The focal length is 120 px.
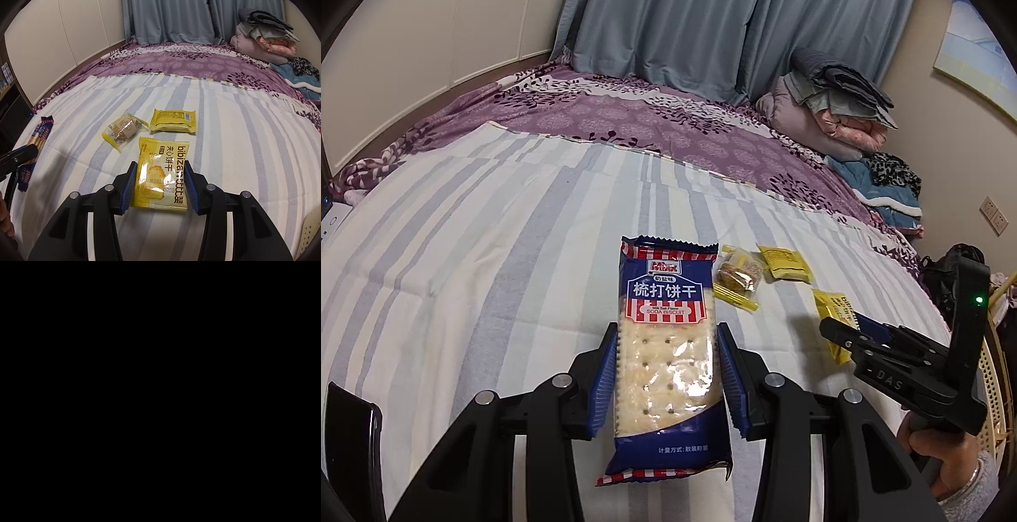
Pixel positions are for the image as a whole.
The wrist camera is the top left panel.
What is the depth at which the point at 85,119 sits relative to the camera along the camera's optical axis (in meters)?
0.26

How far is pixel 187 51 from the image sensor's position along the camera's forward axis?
30.26 inches

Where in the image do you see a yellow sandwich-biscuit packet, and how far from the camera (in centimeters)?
(162, 177), 10.6 centimeters

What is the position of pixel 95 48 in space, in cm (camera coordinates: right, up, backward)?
(-55.4, 71.2, -76.4)

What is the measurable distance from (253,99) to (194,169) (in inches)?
11.14

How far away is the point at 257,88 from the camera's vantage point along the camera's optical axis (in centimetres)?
41.9

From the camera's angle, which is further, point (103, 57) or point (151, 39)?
point (151, 39)

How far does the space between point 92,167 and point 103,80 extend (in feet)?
1.78

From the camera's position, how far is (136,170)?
110 mm

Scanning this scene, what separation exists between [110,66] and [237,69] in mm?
838

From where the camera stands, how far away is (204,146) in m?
0.17

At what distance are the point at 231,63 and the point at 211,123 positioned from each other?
2.286 feet

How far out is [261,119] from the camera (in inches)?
7.86

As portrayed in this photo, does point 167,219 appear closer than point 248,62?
Yes

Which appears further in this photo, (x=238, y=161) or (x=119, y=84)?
(x=119, y=84)

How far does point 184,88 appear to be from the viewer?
0.31 m

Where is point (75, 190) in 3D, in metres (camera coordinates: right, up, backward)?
(-0.127, -0.088, -0.139)

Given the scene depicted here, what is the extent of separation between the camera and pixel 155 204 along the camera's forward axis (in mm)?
94
